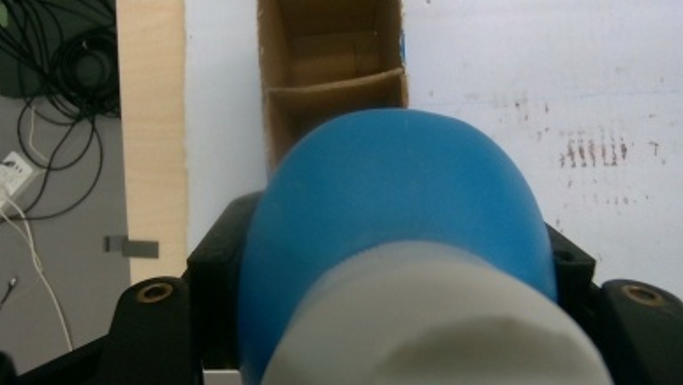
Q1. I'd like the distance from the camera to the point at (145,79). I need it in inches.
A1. Estimated at 17.1 inches.

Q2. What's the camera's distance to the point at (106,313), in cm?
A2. The point at (106,313) sits about 104.6 centimeters away.

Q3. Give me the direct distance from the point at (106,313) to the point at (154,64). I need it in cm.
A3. That's roughly 90.0 centimeters.

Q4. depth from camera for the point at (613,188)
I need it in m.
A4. It's roughly 0.419 meters from the lens.

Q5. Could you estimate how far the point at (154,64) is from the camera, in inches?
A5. The depth is 17.1 inches.

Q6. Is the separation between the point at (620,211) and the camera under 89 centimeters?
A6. Yep

